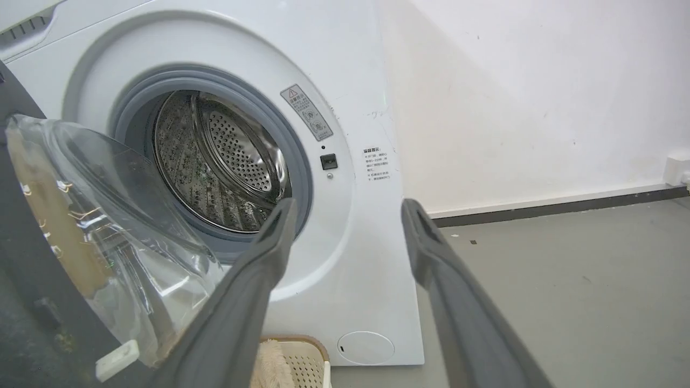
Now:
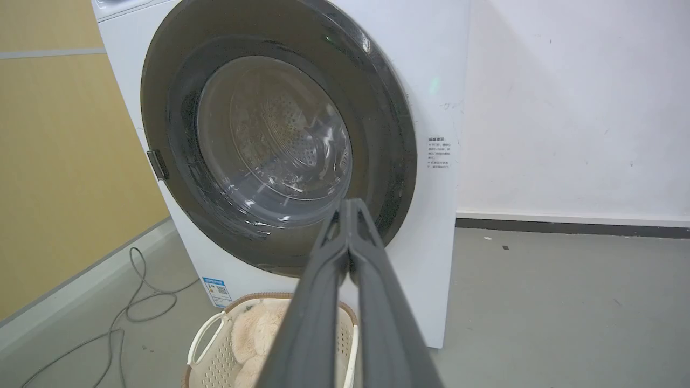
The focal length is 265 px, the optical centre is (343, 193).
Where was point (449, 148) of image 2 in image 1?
[386, 157]
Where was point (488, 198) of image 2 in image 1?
[448, 196]
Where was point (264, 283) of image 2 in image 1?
hidden
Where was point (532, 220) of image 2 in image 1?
[493, 210]
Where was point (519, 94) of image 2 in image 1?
[460, 92]
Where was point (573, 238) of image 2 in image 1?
[535, 222]
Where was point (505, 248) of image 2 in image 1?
[473, 242]
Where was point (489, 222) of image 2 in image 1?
[454, 219]
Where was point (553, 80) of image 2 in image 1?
[488, 74]
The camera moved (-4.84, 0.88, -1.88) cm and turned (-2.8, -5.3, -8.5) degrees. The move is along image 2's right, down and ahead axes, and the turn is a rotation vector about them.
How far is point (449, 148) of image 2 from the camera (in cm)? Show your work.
In image 1: (386, 157)
Lens distortion: small
Without the rotation = (386, 157) rotated by (2.8, 5.3, 8.5) degrees = (418, 152)
Disparity in x = 418 - 449 = -31 px
Pixels from centre = 418 - 343 = 75 px
Depth = (focal length * move right - pixels from centre * move ahead) / disparity = (265 * (-4.84) - 75 * (-1.88)) / (-31) = (-1282.6 - (-141)) / (-31) = -1141.6 / (-31) = 36.8 cm
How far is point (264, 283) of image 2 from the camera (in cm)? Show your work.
In image 1: hidden, so can't triangulate
Estimated depth: about 62.2 cm
